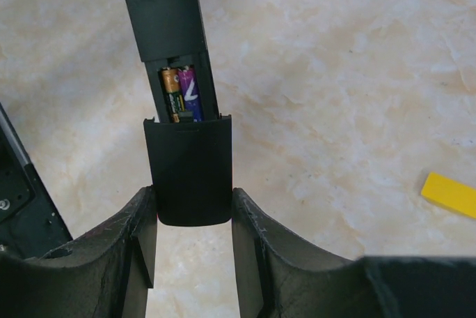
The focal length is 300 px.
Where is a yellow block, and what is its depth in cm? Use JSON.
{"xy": [447, 192], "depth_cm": 28.1}
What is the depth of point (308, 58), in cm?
35.6
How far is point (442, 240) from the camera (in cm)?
28.5
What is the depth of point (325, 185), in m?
0.319
